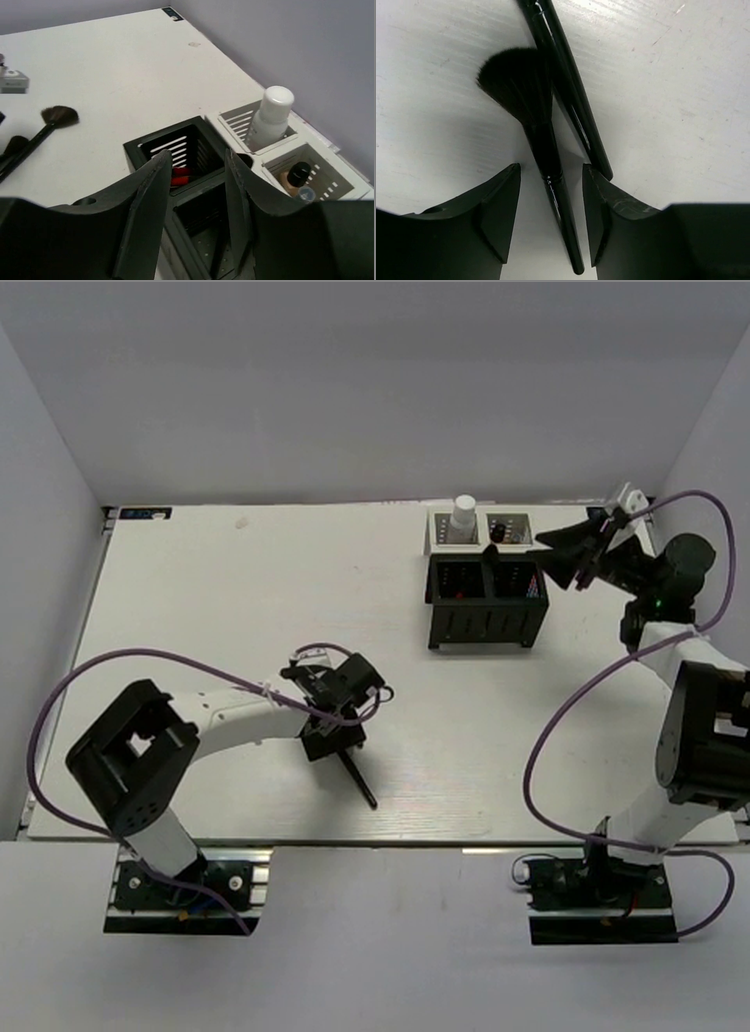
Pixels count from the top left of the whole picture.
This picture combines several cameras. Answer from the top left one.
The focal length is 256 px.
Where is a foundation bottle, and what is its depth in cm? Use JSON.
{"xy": [296, 177], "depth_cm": 30.8}
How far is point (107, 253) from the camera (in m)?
0.061
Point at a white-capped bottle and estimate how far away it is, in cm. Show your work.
Position in the image: (272, 114)
Endpoints: (253, 114), (287, 125)
Apparent span = √((287 - 253)² + (125 - 114)²) = 36 px
Actual span ≈ 4.4 cm
Depth = focal length × actual span / apparent span = 256 × 4.4 / 36 = 31.3 cm
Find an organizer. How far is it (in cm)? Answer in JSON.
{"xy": [163, 138], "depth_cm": 31.7}
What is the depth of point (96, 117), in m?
0.503
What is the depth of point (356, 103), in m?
0.441
